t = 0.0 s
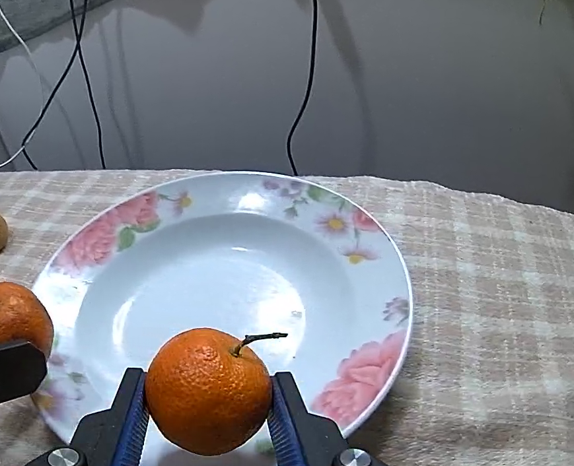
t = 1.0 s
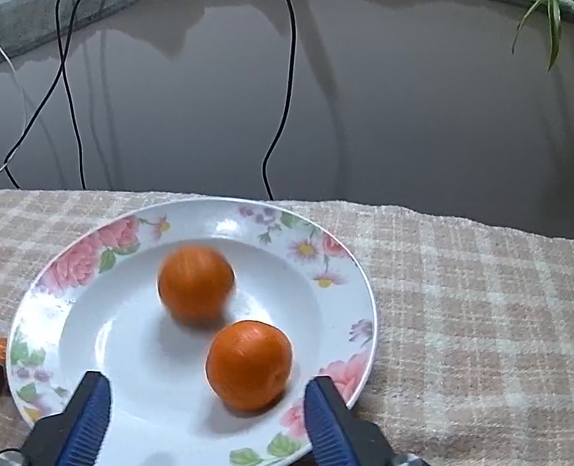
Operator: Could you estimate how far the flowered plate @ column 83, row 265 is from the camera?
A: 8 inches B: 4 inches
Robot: A: 8 inches
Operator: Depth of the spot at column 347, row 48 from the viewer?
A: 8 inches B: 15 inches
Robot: B: 15 inches
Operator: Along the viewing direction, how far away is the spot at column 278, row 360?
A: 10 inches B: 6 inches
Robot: B: 6 inches
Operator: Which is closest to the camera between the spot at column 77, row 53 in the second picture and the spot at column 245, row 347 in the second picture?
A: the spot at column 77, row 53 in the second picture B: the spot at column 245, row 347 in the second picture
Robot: B: the spot at column 245, row 347 in the second picture
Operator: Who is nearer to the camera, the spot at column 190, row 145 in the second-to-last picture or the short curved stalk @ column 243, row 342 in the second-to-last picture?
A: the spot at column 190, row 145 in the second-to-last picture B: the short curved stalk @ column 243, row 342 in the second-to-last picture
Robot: B: the short curved stalk @ column 243, row 342 in the second-to-last picture
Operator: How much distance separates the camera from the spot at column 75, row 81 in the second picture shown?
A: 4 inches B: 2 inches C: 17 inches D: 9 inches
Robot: C: 17 inches
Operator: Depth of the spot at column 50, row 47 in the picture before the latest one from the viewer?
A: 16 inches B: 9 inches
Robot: A: 16 inches
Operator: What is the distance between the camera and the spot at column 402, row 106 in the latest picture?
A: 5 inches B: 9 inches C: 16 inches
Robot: C: 16 inches
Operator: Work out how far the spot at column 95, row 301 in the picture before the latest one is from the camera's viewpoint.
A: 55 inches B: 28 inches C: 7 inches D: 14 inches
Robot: C: 7 inches
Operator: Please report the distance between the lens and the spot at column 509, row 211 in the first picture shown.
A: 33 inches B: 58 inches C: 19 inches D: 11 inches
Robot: D: 11 inches
